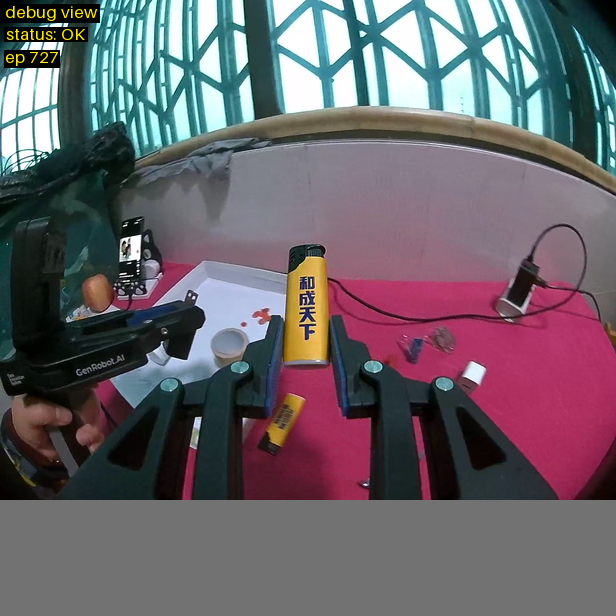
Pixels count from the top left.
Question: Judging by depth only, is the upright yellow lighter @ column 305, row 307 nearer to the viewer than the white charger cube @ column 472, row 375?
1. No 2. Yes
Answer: 2

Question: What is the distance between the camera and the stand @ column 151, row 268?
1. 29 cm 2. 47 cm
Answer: 2

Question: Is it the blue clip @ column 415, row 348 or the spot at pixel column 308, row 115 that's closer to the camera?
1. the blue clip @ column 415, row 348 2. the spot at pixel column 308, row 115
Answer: 1

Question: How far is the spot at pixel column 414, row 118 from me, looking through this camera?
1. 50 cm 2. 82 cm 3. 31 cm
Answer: 3

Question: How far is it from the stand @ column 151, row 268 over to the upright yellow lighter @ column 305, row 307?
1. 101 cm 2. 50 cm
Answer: 2

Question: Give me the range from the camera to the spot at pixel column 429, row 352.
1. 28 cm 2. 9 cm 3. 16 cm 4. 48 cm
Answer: 1

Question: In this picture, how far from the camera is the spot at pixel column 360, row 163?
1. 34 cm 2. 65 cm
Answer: 1

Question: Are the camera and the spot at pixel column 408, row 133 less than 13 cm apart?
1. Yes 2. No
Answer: 2

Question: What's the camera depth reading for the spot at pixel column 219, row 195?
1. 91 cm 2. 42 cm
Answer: 2

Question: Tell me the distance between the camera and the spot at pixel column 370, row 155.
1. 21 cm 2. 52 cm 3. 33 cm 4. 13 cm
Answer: 3

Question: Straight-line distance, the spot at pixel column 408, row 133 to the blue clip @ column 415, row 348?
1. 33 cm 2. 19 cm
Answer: 1

